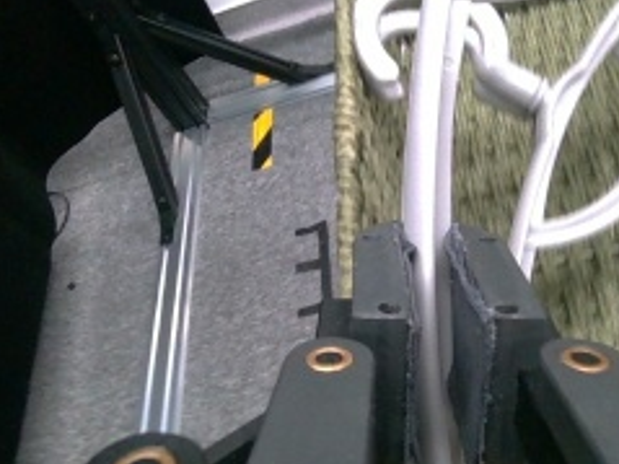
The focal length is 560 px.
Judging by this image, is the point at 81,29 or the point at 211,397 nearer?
the point at 211,397

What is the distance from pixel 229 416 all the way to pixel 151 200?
0.564m

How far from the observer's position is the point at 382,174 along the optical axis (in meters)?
0.202

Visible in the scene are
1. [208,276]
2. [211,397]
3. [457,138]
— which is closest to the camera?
[457,138]

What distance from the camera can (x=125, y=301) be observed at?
1.187 meters

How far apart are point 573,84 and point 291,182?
1.019 m

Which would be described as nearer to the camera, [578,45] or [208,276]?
[578,45]

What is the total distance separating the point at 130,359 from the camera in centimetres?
110.5

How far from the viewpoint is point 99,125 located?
1.427m

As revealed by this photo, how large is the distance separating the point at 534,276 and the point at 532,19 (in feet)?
0.574

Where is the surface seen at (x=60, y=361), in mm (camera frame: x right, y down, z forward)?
(-487, 257, 1161)

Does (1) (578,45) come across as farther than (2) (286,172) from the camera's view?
No

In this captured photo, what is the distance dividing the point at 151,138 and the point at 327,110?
39.0cm

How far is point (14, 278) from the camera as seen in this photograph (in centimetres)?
116.1

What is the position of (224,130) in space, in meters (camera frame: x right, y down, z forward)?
(-0.203, -0.244, 1.394)

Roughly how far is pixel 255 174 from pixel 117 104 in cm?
37.4

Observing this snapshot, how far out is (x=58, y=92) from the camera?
125.4cm

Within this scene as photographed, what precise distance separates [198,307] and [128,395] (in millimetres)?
201

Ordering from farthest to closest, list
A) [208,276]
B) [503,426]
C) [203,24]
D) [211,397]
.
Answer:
[203,24] > [208,276] > [211,397] > [503,426]

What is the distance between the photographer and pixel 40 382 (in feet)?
3.768

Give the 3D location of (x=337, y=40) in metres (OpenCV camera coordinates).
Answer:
(0.011, -0.069, 0.204)

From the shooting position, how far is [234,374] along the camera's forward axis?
101.9cm

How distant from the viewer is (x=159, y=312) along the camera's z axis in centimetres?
114.0
